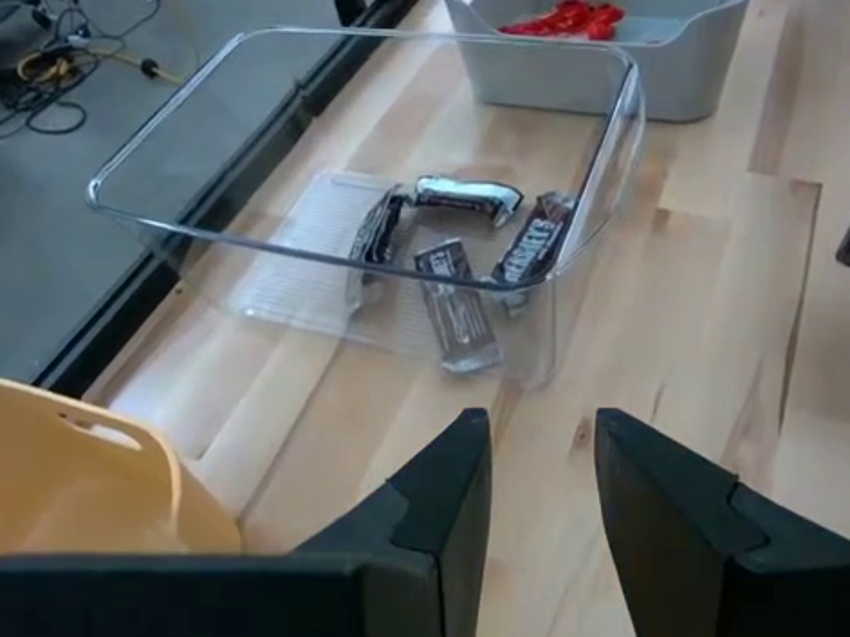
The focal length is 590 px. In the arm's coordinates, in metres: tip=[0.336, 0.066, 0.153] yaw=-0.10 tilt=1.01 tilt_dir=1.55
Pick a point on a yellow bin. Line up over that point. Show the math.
Yellow bin: at (42, 477)
Spot straight below the gripper: (566, 615)
Offset right in the image ~ -0.248 m
Offset up in the image ~ 0.064 m
Image right, in the arm's axes = (cos(yaw), sin(yaw)) = (cos(-0.10), sin(-0.10)) = (0.995, -0.100)
Image up, in the arm's axes = (-sin(yaw), cos(yaw)) = (0.100, 0.995)
Move = offset right * image right + offset up * image up = -0.248 * (0.995, -0.100) + 0.064 * (0.100, 0.995) = (-0.240, 0.088) m
Goal = tip + move = (0.336, 0.066) + (-0.240, 0.088) = (0.096, 0.154) m
Distance to move = sqrt((-0.240)**2 + 0.088**2) = 0.256 m
Lined up to begin with (within 0.02 m)? 0.256 >= 0.02, so no
